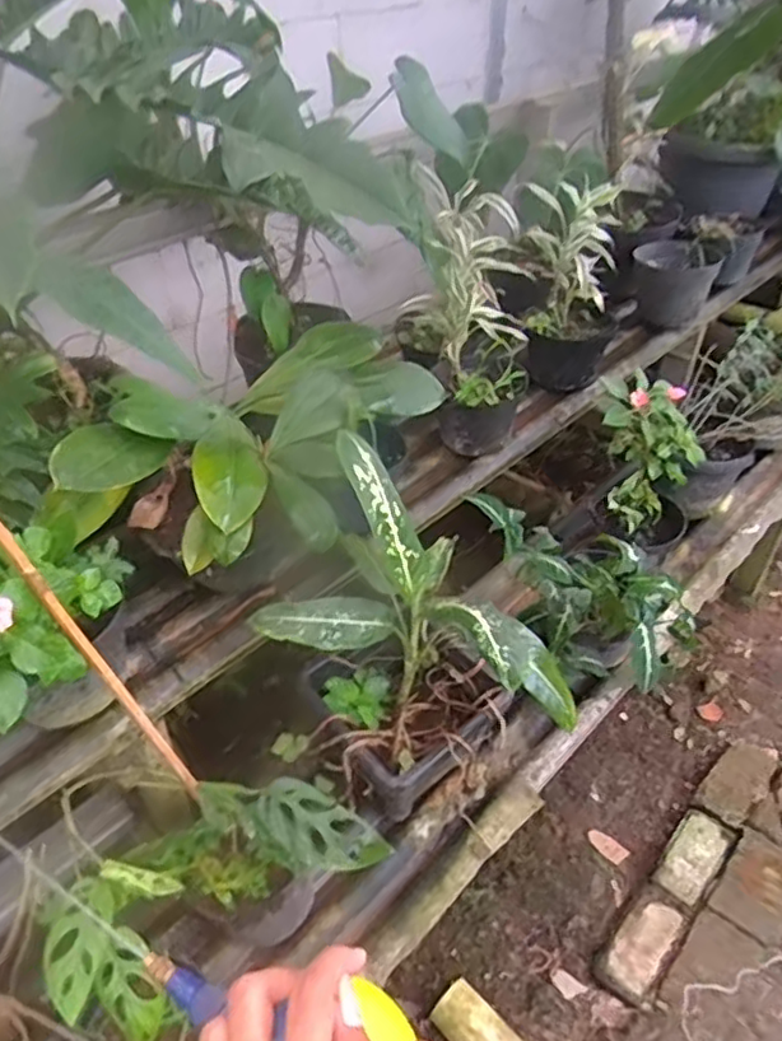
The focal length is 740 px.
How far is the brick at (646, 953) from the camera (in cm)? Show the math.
Endpoints: (672, 901), (613, 993)
Real size ≈ 21.1 cm
Size in pixels = √((672 - 613)² + (993 - 901)²) = 109 px
Depth = focal length · real size / size in pixels = 740 · 21.1 / 109 = 143.2 cm
